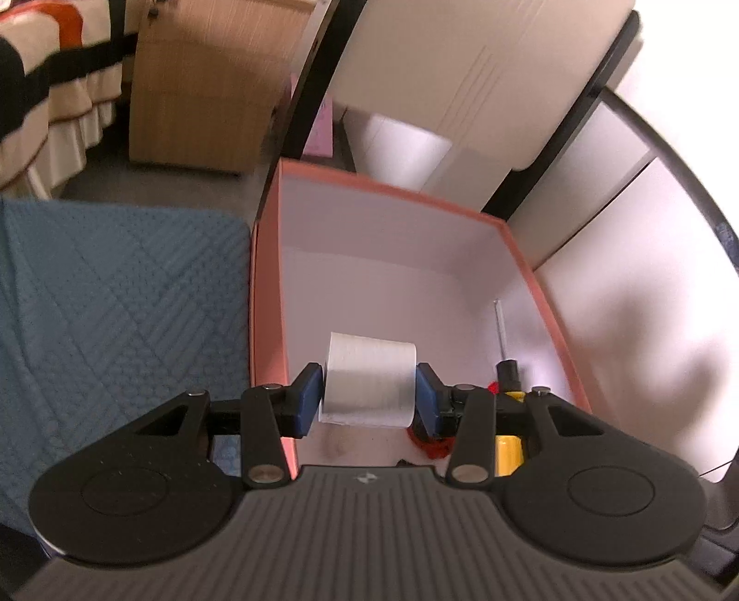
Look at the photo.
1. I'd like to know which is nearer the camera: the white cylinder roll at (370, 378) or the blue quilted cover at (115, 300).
The white cylinder roll.
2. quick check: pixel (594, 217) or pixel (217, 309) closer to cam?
Pixel (217, 309).
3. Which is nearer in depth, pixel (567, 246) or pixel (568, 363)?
Pixel (568, 363).
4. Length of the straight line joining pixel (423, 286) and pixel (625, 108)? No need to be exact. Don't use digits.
Fifteen inches.
